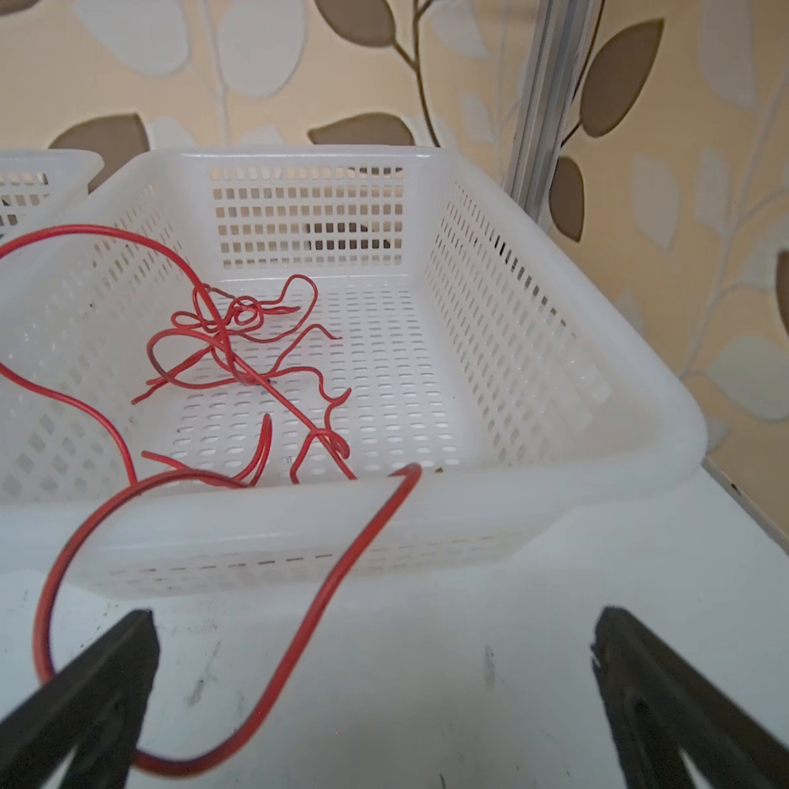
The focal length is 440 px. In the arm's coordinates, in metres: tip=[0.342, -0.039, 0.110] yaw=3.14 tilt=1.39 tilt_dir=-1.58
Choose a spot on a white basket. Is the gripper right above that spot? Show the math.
White basket: pixel (511, 387)
Going straight down, the gripper lands at: (361, 779)
Gap right in the picture ≈ 0.079 m
Gap up in the picture ≈ 0.146 m
Picture right, in the arm's axes = (cos(yaw), sin(yaw)) = (cos(3.14), sin(3.14)) = (-1.000, 0.002)
Picture up, in the arm's axes = (-sin(yaw), cos(yaw)) = (-0.002, -1.000)
Move = gap right × picture right + gap up × picture up = 0.079 × (-1.000, 0.002) + 0.146 × (-0.002, -1.000) = (-0.079, -0.146) m
Goal = tip + move = (0.342, -0.039) + (-0.079, -0.146) = (0.263, -0.185) m
Length of the move = √((-0.079)² + (-0.146)²) = 0.166 m
Lined up (within 0.02 m)? 0.166 ≥ 0.02, so no
